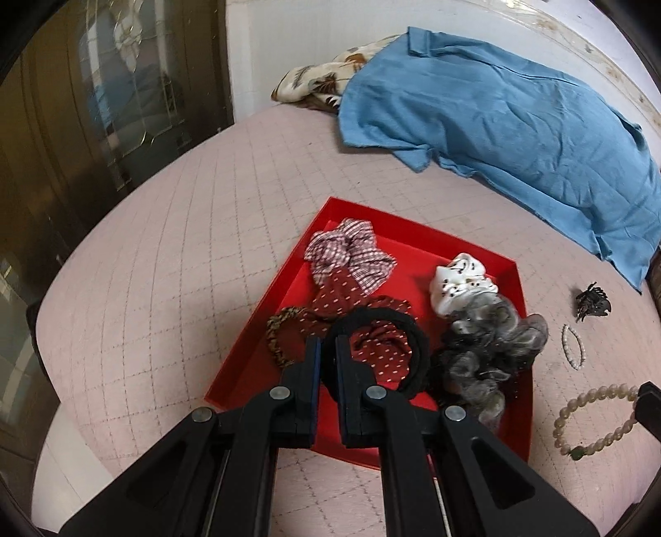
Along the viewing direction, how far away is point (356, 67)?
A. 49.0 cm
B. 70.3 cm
A. 49.0 cm
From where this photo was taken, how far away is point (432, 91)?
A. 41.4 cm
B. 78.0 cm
A. 41.4 cm
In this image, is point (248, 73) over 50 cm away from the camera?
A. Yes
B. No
A. Yes
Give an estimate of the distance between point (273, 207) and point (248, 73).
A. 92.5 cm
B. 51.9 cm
A. 92.5 cm
